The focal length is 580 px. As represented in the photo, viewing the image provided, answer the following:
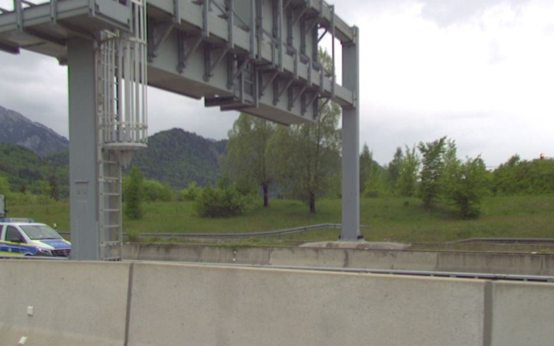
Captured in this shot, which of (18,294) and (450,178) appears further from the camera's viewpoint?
(450,178)

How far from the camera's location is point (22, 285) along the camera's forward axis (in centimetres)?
675

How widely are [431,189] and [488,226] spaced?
10477mm

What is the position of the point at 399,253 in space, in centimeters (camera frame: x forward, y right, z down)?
(2196, 468, 302)

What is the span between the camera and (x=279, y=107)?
19052 mm

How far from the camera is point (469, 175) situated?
163ft

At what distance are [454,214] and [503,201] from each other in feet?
20.5

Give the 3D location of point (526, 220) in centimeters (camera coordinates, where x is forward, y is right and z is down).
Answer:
(4338, 1868, 348)

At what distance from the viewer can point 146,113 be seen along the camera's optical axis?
10081 mm

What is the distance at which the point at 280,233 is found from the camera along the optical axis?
137ft

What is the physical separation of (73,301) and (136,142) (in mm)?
4629

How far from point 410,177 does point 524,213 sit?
13801 mm

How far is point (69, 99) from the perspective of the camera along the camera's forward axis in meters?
10.5

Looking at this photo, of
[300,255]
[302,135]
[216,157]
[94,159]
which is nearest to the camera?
[94,159]

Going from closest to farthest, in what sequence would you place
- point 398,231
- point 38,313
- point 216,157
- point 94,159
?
point 38,313
point 94,159
point 398,231
point 216,157

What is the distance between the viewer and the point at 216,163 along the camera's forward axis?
196 feet

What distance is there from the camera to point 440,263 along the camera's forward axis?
2124cm

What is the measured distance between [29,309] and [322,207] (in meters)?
52.3

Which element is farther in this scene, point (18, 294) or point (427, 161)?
point (427, 161)

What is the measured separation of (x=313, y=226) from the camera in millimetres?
48477

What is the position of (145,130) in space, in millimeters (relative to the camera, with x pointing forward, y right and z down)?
(10074, -2278, -705)

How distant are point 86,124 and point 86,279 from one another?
15.7 ft

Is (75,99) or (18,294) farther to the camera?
(75,99)
